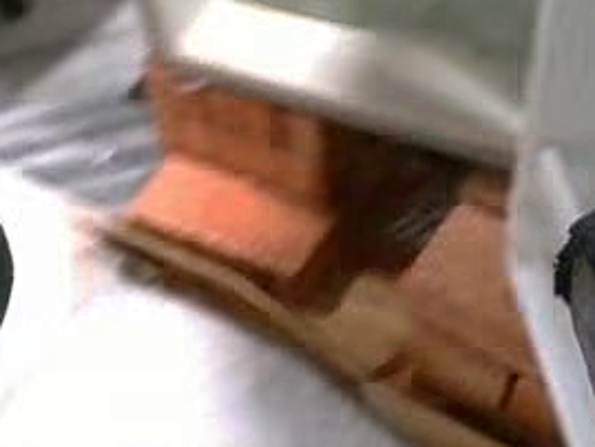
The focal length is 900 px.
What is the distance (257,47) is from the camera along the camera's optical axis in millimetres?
819

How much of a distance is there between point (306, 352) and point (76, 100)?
48.5cm

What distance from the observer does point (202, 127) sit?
3.023ft

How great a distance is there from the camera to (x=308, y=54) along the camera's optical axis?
80.7 cm

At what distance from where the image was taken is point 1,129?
1.128 m

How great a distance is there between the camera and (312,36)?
81.7cm

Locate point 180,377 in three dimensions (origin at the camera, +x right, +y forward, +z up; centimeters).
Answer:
(-11.9, 89.0, -15.4)

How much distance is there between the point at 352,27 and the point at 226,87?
5.07 inches

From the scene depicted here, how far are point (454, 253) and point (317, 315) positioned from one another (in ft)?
0.707

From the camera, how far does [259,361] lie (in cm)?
89.1

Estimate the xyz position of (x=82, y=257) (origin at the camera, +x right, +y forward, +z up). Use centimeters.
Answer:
(-24.3, 99.0, -3.9)

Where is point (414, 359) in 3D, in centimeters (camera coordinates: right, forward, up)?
(10.0, 78.7, -11.8)

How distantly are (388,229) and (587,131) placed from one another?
1.633ft

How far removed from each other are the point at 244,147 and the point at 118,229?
16.5 cm

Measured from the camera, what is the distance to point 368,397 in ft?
2.689

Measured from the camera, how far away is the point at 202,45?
827 mm

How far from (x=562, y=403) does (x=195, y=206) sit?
0.492 meters

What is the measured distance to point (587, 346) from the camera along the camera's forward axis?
0.102 m
